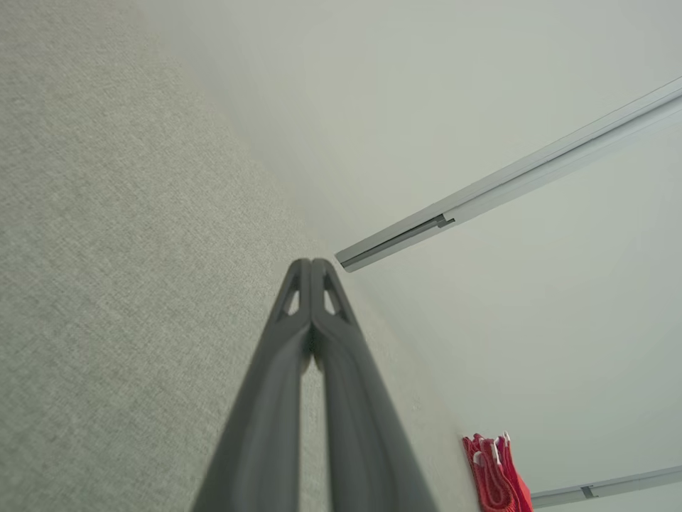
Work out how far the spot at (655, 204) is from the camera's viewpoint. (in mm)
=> about 668 millimetres
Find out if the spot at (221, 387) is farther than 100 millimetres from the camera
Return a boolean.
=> true
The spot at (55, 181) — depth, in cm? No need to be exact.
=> about 17 centimetres
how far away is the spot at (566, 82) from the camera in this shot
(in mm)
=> about 585 millimetres
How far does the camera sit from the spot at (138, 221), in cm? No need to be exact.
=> about 20 centimetres
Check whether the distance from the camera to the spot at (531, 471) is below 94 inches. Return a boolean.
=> true
